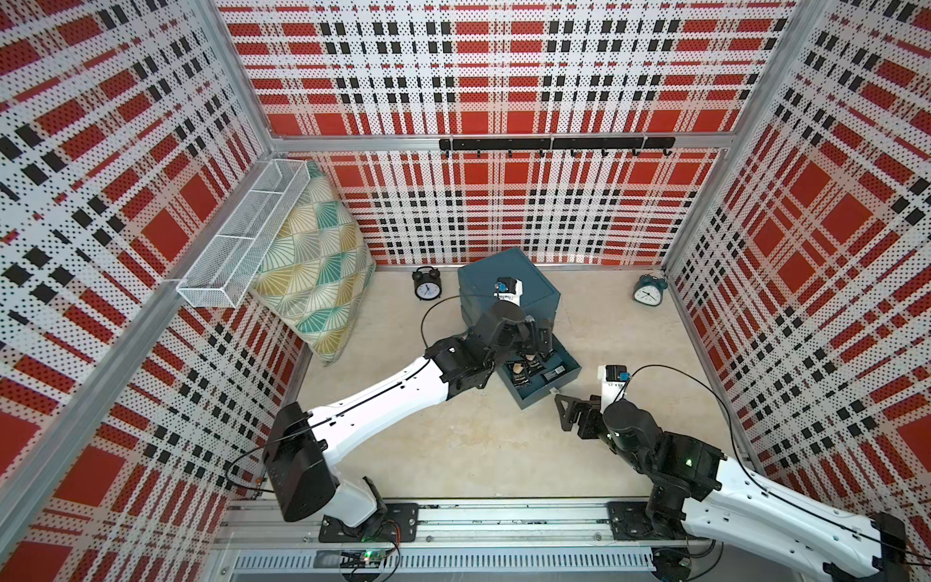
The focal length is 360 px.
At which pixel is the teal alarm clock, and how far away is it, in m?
(650, 289), 1.092 m
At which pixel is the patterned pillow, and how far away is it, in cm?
(313, 275), 86.9 cm
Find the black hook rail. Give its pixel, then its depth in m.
(604, 144), 0.903 m
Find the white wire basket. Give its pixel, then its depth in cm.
(227, 268), 70.8 cm
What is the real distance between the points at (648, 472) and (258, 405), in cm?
88.5
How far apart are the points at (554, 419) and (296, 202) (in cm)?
83.5
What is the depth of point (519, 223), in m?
1.174
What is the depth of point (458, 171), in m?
1.013
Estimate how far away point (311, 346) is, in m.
0.956
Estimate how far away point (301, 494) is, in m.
0.411
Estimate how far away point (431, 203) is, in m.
1.095
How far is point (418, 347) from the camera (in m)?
1.036
